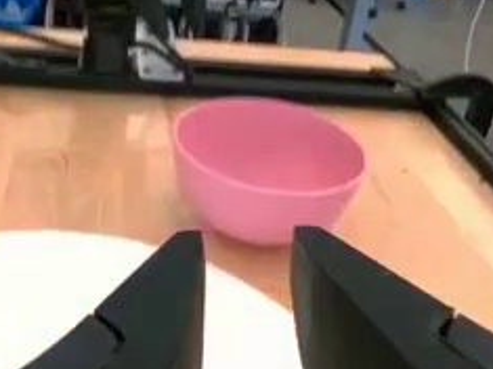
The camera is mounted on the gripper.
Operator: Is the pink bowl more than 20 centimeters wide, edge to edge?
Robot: No.
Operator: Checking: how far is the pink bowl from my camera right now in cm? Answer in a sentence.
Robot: The pink bowl lies at roughly 57.5 centimeters from the camera.
